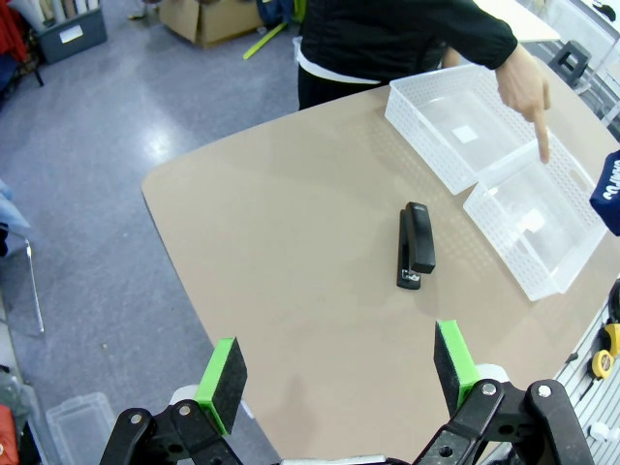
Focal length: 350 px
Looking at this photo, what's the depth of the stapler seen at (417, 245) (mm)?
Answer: The z-distance from the camera to the stapler seen at (417, 245) is 426 mm.
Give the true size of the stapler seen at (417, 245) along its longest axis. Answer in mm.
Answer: Judging from the image, the stapler seen at (417, 245) is about 118 mm long.
